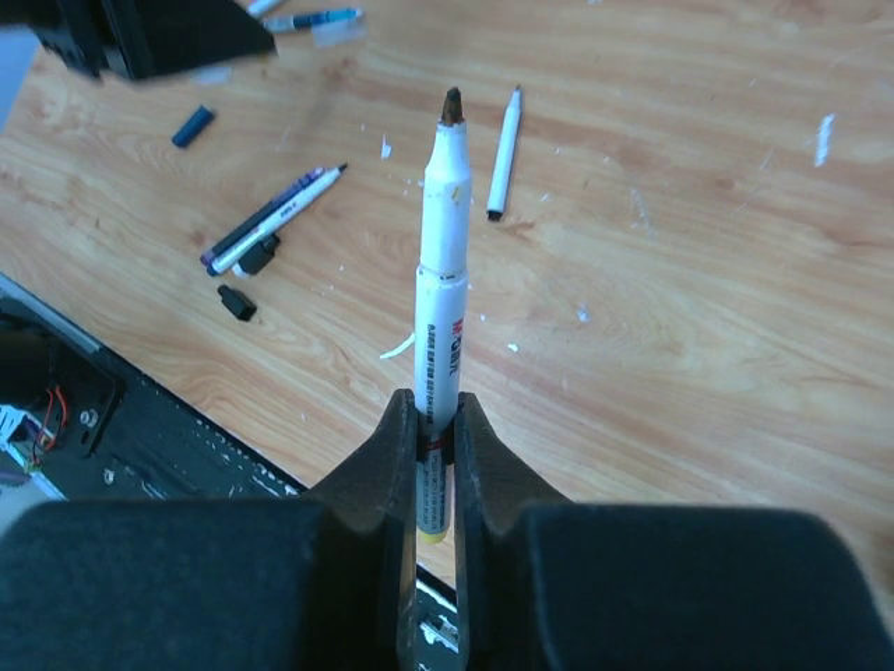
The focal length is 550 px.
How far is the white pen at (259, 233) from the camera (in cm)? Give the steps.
Real size ≈ 13.3 cm
Endpoints: (209, 274), (345, 163)
Size in the image = √((345 - 209)² + (274 - 163)²) = 176 px
Distance from the camera = focal length · real size / size in the image = 550 · 13.3 / 176 = 41.6 cm
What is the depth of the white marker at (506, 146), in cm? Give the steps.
Real size ≈ 8.5 cm
Endpoints: (493, 219), (517, 87)
Size in the image = √((517 - 493)² + (219 - 87)²) = 134 px
Distance from the camera = focal length · real size / size in the image = 550 · 8.5 / 134 = 34.9 cm
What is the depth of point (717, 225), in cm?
28.0
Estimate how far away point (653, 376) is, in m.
0.28
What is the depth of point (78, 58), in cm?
24.0
